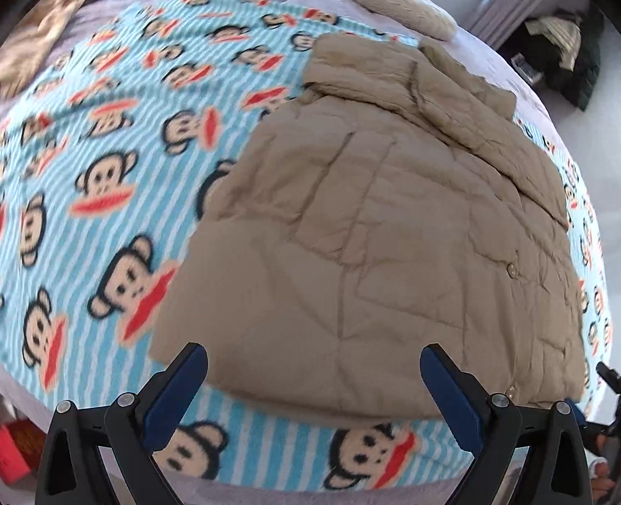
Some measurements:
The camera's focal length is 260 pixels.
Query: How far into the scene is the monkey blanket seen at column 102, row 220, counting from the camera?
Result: Estimated at 17.3cm.
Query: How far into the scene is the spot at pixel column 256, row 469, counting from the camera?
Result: Estimated at 12.2cm.
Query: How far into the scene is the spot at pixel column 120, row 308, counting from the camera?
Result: Estimated at 15.0cm.
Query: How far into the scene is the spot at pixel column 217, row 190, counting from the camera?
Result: Estimated at 18.4cm.
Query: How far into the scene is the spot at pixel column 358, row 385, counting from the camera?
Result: Estimated at 13.7cm.
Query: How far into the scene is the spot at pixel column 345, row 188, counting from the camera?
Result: Estimated at 19.8cm.
